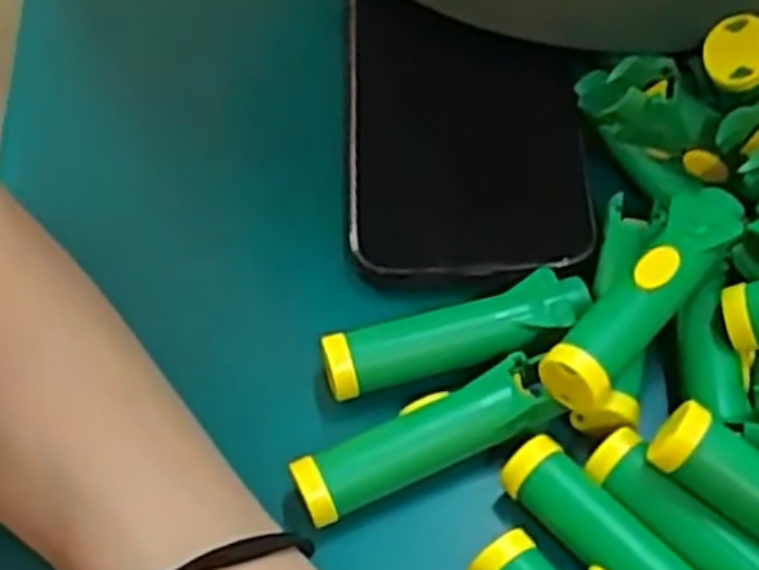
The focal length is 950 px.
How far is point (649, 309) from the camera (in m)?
0.257
